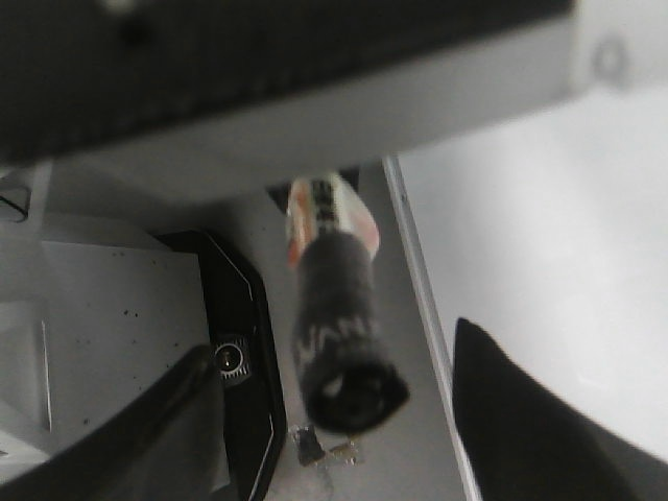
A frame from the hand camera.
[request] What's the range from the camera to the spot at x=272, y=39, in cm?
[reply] 11.0
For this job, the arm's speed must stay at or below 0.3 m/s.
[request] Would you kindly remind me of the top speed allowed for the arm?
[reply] 0.3 m/s
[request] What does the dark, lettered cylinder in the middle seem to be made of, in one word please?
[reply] Plastic
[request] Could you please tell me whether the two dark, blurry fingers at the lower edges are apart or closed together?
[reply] The two fingers are apart, with a gap between them.
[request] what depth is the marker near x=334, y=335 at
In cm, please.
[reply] 12.0
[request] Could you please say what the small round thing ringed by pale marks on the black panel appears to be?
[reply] A dial or control knob
